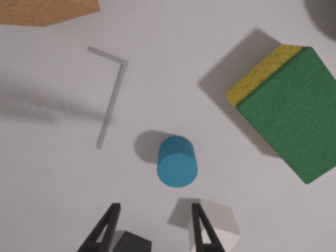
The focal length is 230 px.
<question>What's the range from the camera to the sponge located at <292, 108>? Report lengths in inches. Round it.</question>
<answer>6</answer>
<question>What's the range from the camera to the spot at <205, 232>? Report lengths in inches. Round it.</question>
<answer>8</answer>
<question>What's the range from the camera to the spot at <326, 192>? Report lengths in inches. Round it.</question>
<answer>9</answer>
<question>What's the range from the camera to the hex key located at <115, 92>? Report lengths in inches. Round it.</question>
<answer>8</answer>
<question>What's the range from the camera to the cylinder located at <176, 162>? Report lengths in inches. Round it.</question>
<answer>7</answer>
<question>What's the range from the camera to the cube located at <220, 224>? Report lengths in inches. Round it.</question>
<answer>8</answer>
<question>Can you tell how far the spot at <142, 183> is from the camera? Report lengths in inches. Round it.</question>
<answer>9</answer>
